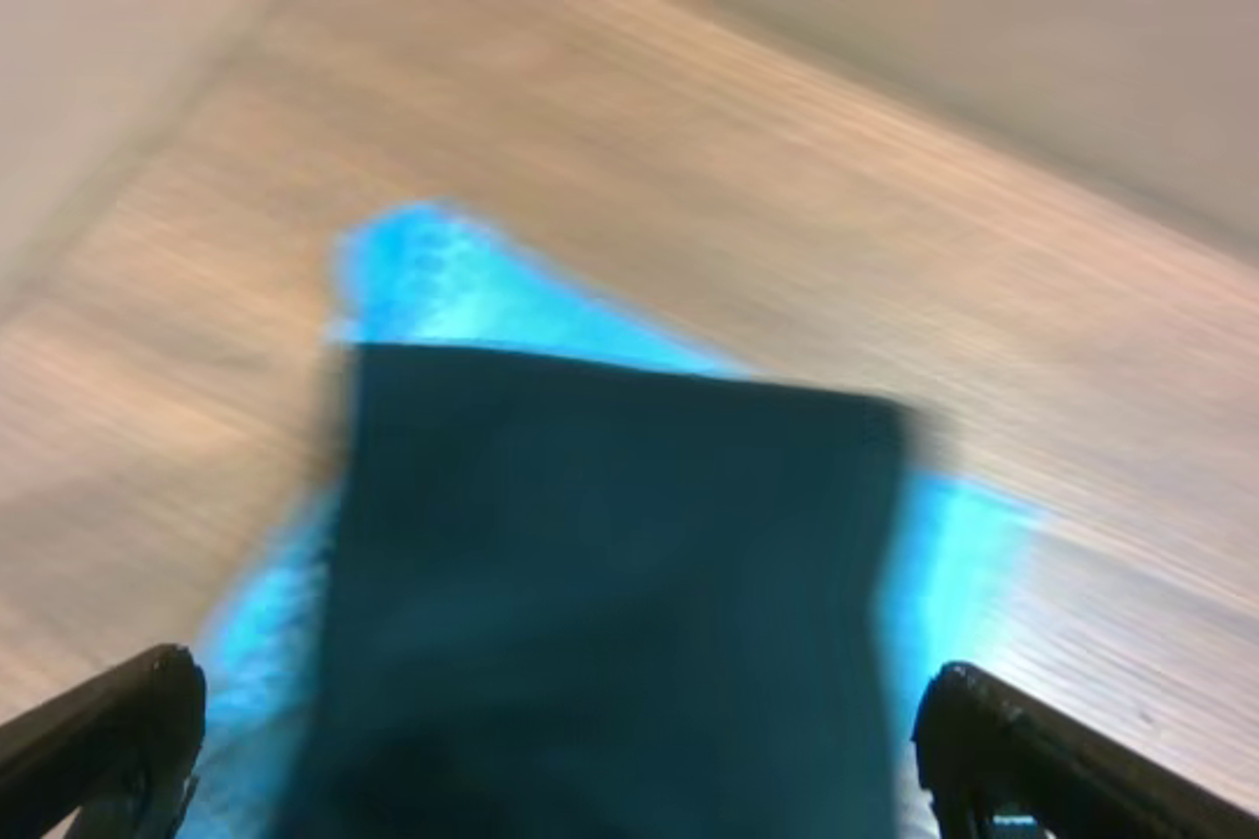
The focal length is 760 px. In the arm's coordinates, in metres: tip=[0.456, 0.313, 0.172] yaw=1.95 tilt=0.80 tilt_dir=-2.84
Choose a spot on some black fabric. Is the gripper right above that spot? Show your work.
Black fabric: at (614, 525)
Going straight down, the gripper lands at: (523, 687)
Offset right in the picture ≈ 0.030 m
Offset up in the picture ≈ 0.054 m
Picture right, in the arm's axes = (cos(yaw), sin(yaw)) = (cos(1.95), sin(1.95)) = (-0.370, 0.929)
Picture up, in the arm's axes = (-sin(yaw), cos(yaw)) = (-0.929, -0.370)
Move = offset right × picture right + offset up × picture up = 0.030 × (-0.370, 0.929) + 0.054 × (-0.929, -0.370) = (-0.061, 0.008) m
New position = tip + move = (0.456, 0.313) + (-0.061, 0.008) = (0.395, 0.321) m
Distance to move = √((-0.061)² + 0.008²) = 0.062 m
Lined up (within 0.02 m)? 0.062 ≥ 0.02, so no
